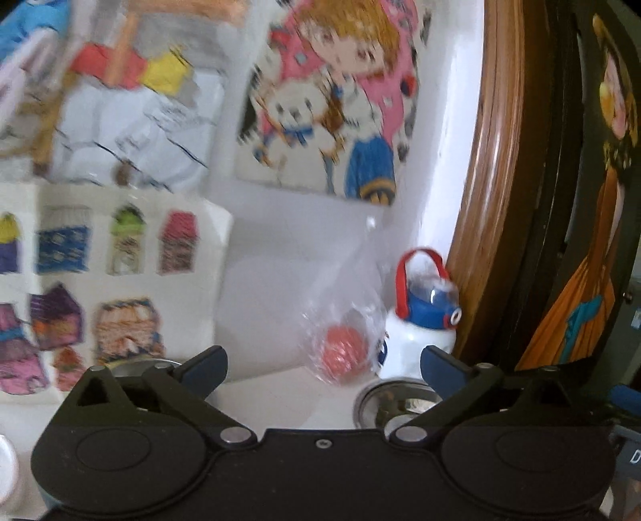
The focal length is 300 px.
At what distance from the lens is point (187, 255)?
27.2 centimetres

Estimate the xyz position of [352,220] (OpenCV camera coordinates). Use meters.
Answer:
(0.038, -0.074, 0.392)

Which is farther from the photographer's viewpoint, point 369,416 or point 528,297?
point 528,297

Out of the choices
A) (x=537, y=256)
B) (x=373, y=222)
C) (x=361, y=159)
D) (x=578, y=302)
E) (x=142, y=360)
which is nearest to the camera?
(x=142, y=360)

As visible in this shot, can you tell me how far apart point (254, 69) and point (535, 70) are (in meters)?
0.48

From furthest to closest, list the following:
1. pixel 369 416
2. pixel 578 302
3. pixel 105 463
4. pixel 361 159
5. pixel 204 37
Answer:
pixel 578 302, pixel 361 159, pixel 369 416, pixel 204 37, pixel 105 463

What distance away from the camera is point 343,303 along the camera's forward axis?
0.40 metres

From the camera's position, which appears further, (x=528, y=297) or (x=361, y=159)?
(x=528, y=297)

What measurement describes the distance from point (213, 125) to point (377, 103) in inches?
8.69

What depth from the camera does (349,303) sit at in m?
0.40

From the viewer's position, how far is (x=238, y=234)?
30.0 cm

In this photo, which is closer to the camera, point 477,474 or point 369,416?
point 477,474

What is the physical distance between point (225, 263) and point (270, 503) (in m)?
0.28

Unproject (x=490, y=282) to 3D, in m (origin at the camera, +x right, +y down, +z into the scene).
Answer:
(0.264, 0.009, 0.422)

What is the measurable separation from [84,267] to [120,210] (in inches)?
2.46

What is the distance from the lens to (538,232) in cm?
51.1

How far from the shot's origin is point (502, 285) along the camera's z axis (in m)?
0.47

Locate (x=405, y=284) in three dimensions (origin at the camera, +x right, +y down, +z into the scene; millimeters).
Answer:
(107, 10, 382)

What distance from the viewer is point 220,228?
0.907ft

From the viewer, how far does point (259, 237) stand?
316 millimetres

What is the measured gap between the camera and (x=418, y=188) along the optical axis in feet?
1.50

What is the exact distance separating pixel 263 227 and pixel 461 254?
0.31 metres

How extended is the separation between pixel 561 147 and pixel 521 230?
10.12 inches
